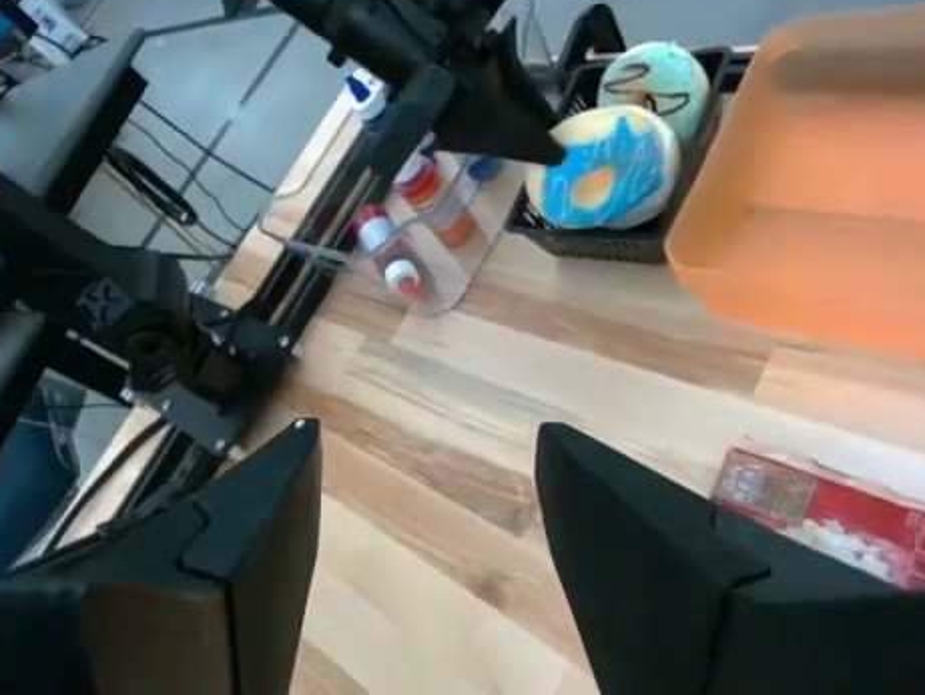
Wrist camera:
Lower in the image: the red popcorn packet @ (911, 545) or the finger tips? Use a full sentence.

The red popcorn packet @ (911, 545) is lower in the image.

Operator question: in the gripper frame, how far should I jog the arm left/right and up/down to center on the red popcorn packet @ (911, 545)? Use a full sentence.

To center the red popcorn packet @ (911, 545) on the tool axis, the gripper moves 0.230 m to the right and 0.132 m down.

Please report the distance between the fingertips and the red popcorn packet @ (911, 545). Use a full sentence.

The red popcorn packet @ (911, 545) sits 0.300 m from the gripper's fingertips.

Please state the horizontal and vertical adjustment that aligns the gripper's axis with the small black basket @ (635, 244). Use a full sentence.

To center the small black basket @ (635, 244) on the tool axis, the gripper moves 0.165 m to the right and 0.039 m down.

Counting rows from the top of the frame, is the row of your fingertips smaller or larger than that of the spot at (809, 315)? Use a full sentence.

The row number is larger for the fingertips.

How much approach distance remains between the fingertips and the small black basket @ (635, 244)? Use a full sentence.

To be level with the small black basket @ (635, 244), the gripper must still advance 0.330 m.

